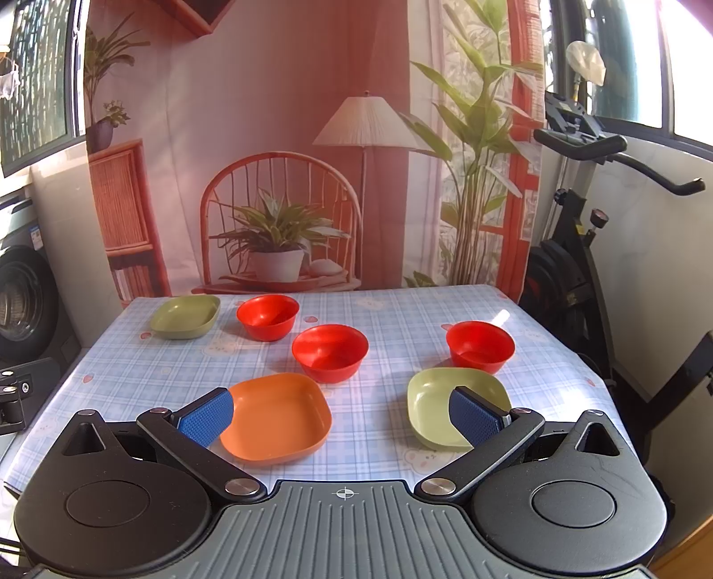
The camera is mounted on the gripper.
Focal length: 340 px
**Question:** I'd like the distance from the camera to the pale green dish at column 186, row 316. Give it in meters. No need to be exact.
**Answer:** 0.70 m

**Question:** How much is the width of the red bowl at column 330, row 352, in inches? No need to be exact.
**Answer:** 5 in

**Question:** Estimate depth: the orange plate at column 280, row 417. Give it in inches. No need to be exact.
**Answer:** 18 in

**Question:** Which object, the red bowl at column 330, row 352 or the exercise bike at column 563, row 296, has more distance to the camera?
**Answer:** the exercise bike

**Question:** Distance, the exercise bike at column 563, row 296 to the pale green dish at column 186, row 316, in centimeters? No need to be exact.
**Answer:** 102 cm

